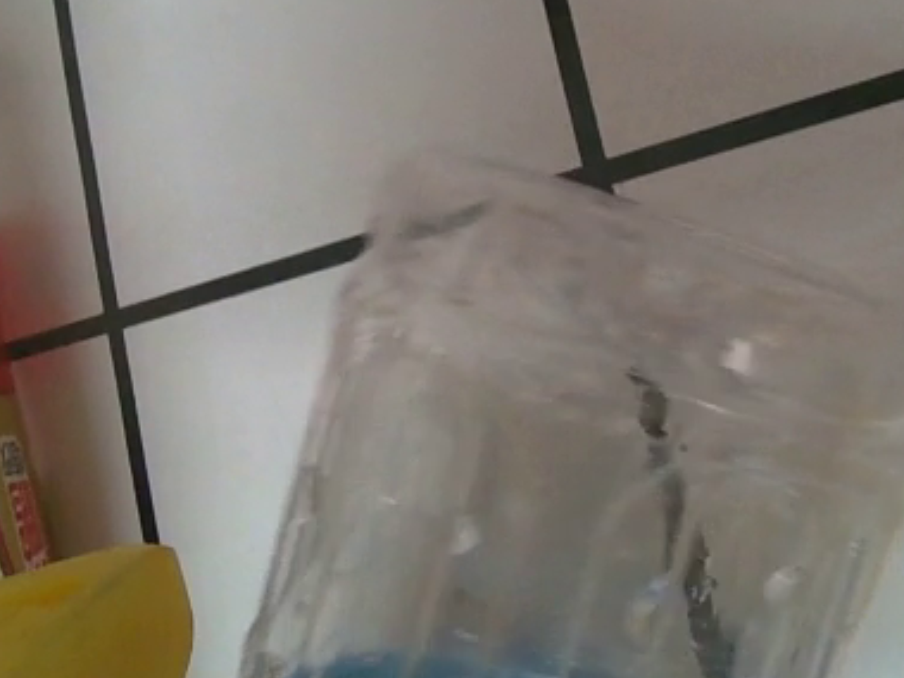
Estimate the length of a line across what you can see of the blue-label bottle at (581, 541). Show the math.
Physical span ~ 9.1 cm
Endpoints: (298, 464), (860, 618)
Span in pixels = sqrt((860 - 298)**2 + (618 - 464)**2) = 583 px
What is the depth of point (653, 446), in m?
0.132
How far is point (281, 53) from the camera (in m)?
0.164
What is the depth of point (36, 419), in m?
0.184
